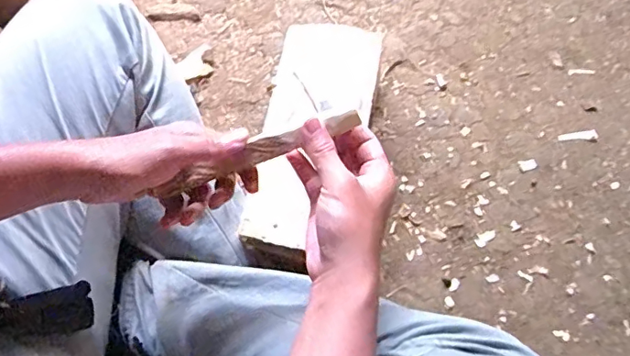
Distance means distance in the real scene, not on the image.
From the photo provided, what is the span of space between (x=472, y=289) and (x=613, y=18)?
458mm

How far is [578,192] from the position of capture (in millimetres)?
687

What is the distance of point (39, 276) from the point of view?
1.521 ft

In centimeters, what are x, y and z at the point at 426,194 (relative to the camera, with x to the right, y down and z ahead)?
(14.8, 2.1, 69.6)

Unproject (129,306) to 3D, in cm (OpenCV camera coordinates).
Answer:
(-19.8, 13.7, 55.7)

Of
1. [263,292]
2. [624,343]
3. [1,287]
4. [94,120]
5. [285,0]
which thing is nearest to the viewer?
[1,287]

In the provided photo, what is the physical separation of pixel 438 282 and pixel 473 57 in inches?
12.87

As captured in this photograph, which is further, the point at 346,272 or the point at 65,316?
the point at 65,316

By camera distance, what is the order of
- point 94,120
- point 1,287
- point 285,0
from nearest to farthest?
1. point 1,287
2. point 94,120
3. point 285,0

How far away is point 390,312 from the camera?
46.7 cm

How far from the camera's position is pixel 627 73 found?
2.434ft

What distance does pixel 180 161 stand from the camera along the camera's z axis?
1.315 ft

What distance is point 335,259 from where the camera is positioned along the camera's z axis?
38.7 cm

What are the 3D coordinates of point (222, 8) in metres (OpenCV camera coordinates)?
(-0.142, -0.260, 0.806)

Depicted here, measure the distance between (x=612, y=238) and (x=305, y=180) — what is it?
44.5 centimetres

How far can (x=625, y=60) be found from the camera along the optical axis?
2.457 ft

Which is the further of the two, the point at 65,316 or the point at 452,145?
the point at 452,145

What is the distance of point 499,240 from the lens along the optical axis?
67.1 cm

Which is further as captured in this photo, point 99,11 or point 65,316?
point 99,11

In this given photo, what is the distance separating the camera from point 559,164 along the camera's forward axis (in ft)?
2.283

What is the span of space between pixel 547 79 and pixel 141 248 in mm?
587

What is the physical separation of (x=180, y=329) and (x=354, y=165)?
9.85 inches

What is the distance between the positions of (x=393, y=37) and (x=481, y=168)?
0.233 m
